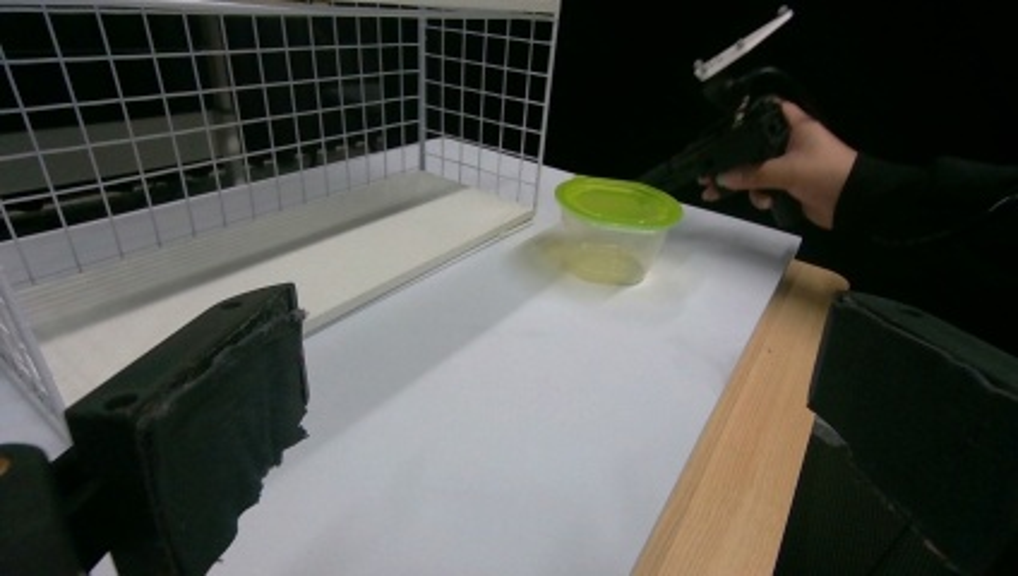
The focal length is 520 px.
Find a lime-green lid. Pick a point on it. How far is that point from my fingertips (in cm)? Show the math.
Where the fingertips would meet: at (553, 322), depth ~ 11.4 cm
Lime-green lid: at (613, 202), depth ~ 44.1 cm
Ahead = object depth - fingertip depth = 44.1 - 11.4 = 32.7 cm
Right of the fingertips ~ 7.8 cm
Down from the fingertips ~ -8.0 cm
Straight-line distance = sqrt(ahead**2 + right**2 + down**2) = sqrt(32.7**2 + 7.8**2 + (-8.0)**2) = 34.6 cm
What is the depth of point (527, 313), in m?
0.382
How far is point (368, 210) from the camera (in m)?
0.482
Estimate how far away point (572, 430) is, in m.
0.286
